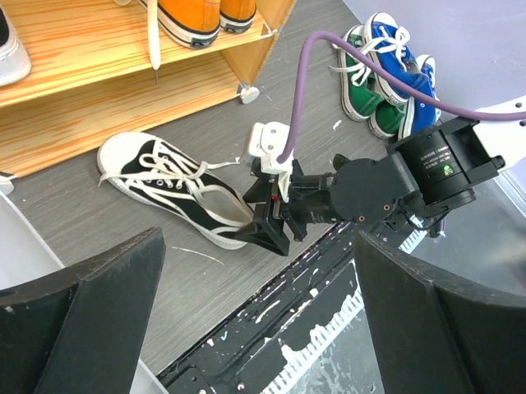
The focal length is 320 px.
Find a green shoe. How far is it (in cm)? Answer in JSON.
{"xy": [386, 121], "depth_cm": 65.3}
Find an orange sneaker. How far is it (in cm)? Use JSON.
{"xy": [238, 12], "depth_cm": 40.4}
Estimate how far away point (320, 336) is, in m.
0.492
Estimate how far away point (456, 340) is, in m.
0.074
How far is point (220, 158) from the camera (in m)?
0.539
